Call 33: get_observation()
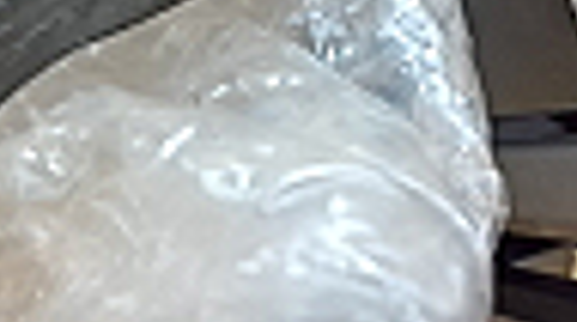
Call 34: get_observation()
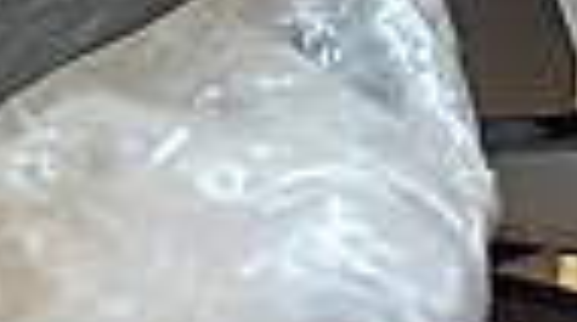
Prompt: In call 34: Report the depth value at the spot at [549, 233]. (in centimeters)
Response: 17.8 cm

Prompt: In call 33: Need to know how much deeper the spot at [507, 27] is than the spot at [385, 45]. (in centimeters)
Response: 38.6 cm

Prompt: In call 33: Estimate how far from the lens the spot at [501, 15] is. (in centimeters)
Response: 54.0 cm

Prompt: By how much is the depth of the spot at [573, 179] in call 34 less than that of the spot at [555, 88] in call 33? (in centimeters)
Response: 39.6 cm

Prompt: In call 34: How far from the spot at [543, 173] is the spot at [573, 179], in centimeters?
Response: 0.9 cm

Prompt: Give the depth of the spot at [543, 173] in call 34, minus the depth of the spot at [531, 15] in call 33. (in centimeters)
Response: -38.1 cm

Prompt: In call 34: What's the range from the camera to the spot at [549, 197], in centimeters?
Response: 17.4 cm

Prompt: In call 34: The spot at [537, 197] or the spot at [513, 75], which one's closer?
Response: The spot at [537, 197]

